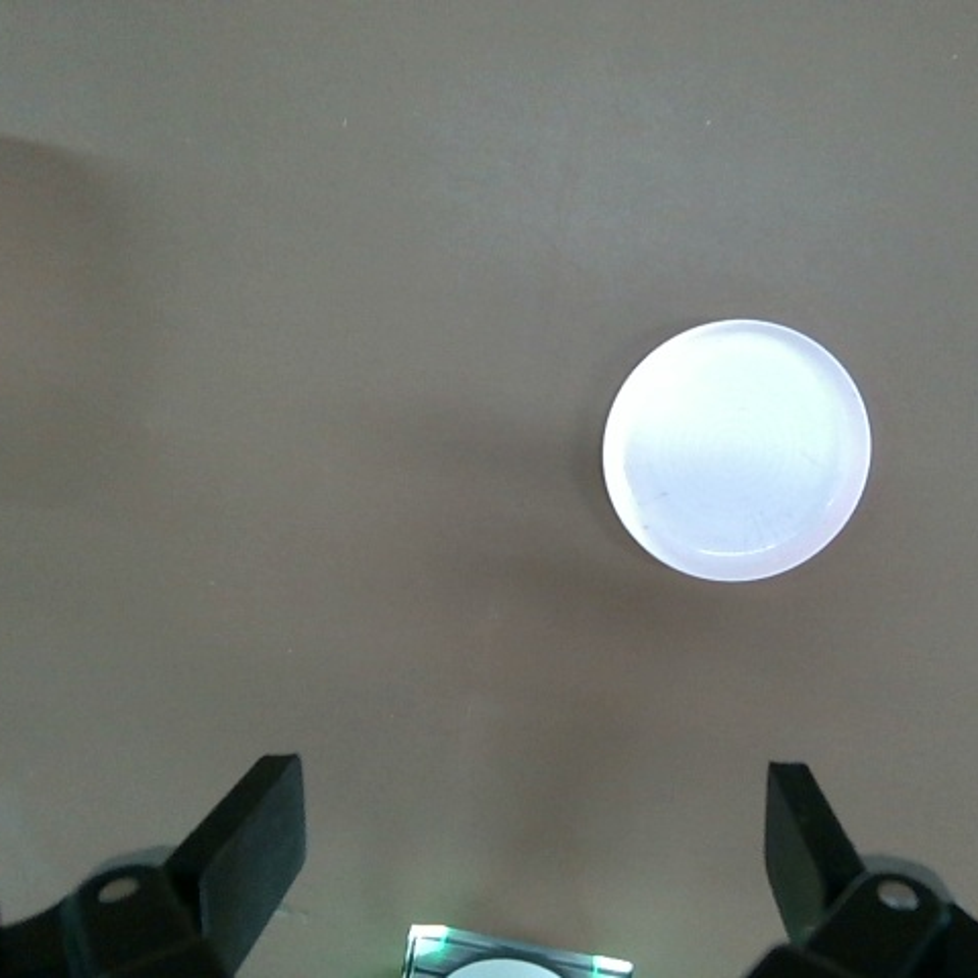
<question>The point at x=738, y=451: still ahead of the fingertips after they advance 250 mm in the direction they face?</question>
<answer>Yes</answer>
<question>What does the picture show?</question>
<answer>A round white object, like a shallow dish or lid, lies on a plain grey-brown surface, with two dark gripper fingers and part of a green-lit object at the bottom edge.</answer>
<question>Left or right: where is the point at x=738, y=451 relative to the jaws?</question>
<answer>Right, I think.</answer>
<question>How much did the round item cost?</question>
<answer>Can't tell from the photo.</answer>
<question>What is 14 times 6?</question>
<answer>It's 84.</answer>
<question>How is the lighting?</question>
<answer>The lighting is uneven, with soft shadows on the surface and some overexposed bright areas.</answer>
